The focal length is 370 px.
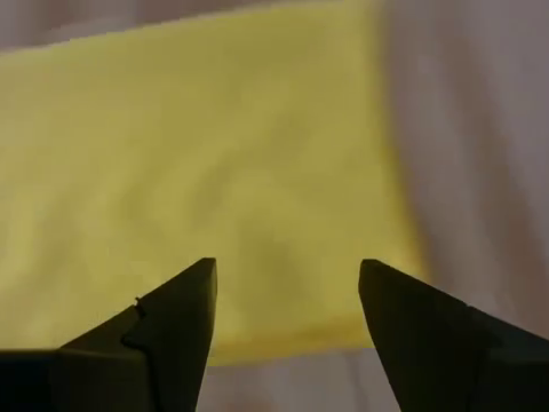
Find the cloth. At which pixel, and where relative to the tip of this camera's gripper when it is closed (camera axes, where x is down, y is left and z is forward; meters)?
(140, 182), offset (-0.033, 0.079, 0.093)

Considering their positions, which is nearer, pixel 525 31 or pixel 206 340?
pixel 206 340

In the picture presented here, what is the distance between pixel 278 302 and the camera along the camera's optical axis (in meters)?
0.20

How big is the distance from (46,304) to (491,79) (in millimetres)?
281

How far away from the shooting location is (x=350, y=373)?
200 mm

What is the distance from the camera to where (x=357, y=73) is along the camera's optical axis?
21.5 centimetres

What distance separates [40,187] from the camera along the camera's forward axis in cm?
20.0

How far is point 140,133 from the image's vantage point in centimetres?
20.5

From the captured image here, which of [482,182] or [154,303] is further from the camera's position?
[482,182]

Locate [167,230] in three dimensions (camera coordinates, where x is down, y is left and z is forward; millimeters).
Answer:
(14, 59, 201)

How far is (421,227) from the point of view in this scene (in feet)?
0.68

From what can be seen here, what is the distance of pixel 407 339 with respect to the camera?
0.08 metres

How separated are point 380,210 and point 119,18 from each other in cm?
18.6

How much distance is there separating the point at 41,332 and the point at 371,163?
203mm

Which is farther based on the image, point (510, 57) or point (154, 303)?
point (510, 57)

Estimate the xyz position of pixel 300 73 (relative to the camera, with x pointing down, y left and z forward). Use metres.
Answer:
(-0.075, -0.014, 0.213)

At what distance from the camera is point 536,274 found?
21.0 centimetres

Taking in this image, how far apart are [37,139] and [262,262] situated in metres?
0.14
